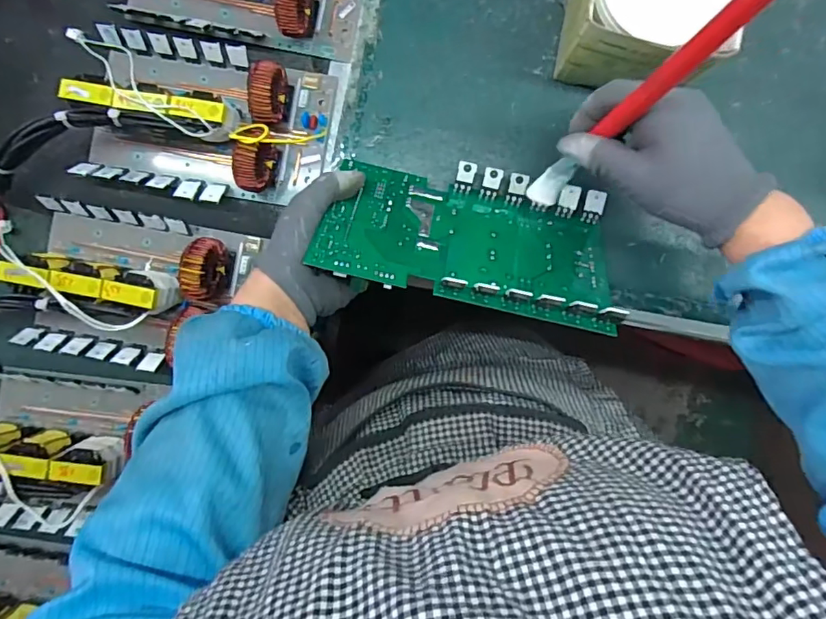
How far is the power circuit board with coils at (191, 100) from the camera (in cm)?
44.6
